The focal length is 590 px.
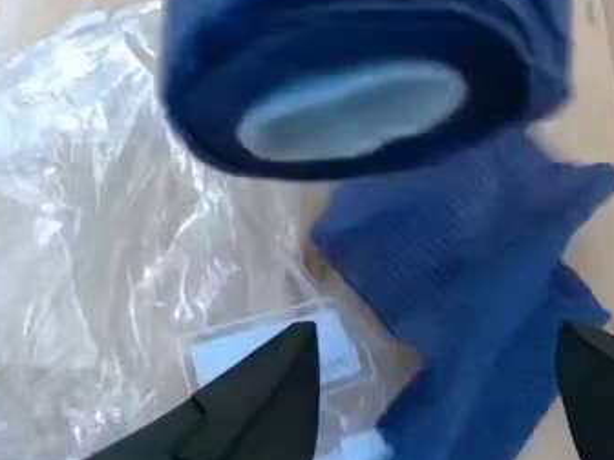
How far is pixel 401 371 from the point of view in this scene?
0.620 ft

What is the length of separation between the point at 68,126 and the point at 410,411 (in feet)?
0.536

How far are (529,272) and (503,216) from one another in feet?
0.078

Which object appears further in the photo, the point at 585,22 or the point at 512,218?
the point at 585,22

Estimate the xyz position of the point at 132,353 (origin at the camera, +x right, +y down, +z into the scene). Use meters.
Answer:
(-0.053, 0.039, 0.192)

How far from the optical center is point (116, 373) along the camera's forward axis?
189 millimetres

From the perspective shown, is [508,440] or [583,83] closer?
[508,440]

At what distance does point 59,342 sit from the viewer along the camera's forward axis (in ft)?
0.636

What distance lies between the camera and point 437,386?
0.605 feet

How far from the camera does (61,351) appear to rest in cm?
19.3

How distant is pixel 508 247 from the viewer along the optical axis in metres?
0.203

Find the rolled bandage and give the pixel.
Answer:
[360,46]

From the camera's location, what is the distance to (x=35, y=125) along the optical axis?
0.238 m

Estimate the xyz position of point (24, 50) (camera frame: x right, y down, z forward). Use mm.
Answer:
(-111, -71, 255)

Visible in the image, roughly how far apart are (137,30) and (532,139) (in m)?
0.167

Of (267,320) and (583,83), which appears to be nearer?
(267,320)

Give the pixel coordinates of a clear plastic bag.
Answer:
(42, 240)

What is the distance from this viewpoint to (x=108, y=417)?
0.598ft
